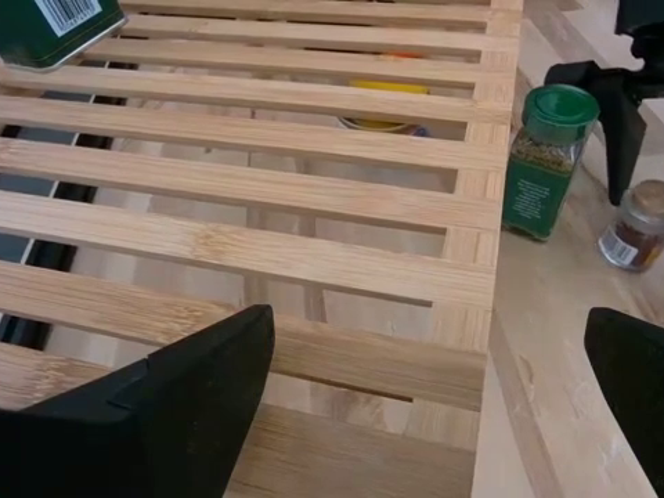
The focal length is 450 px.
the point at (x=638, y=306) behind the point at (x=401, y=354) (depth):
17.4 centimetres.
the green round jar located at (x=541, y=159) camera distance:
27.5 centimetres.
farther-by the point at (x=531, y=443) vs the point at (x=220, y=390):
15.8 centimetres.
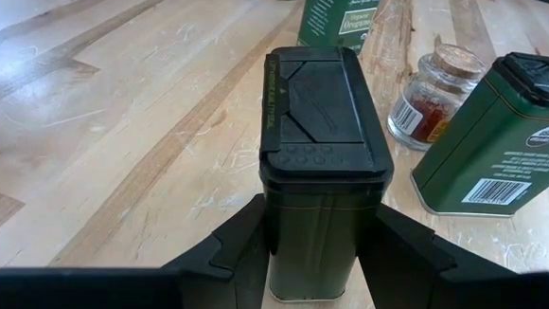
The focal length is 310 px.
the point at (x=11, y=59) behind the dark green squarish tin located at (x=323, y=155) (depth):
13.0 centimetres.
the point at (x=502, y=195) camera distance:
15.9 centimetres.
farther-by the point at (x=295, y=286) vs the point at (x=229, y=249):
4.1 centimetres.
